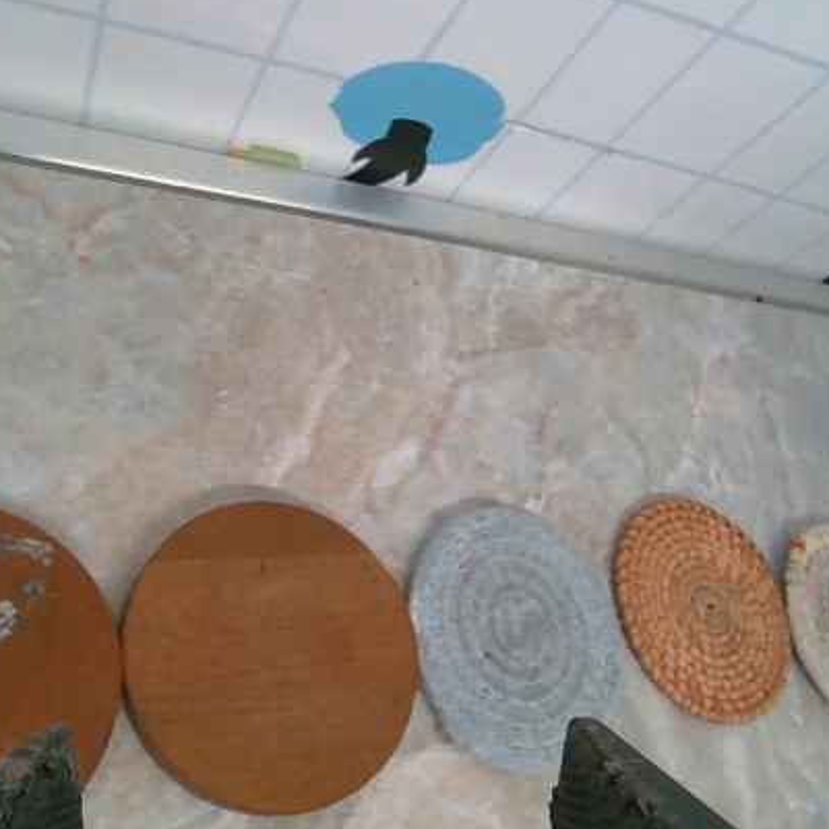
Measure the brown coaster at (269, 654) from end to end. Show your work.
True size ≈ 10.8 cm
Edges: (269, 501), (269, 815)
Size in pixels = 815 - 501 = 314 px
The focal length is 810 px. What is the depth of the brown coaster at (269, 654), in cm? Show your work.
Depth = focal length * true size / size in pixels = 810 * 10.8 / 314 = 27.9 cm
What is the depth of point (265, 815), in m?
0.26
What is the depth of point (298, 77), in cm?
36.5
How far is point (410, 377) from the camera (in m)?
0.37
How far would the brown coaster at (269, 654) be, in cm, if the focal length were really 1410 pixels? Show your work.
Depth = focal length * true size / size in pixels = 1410 * 10.8 / 314 = 48.5 cm
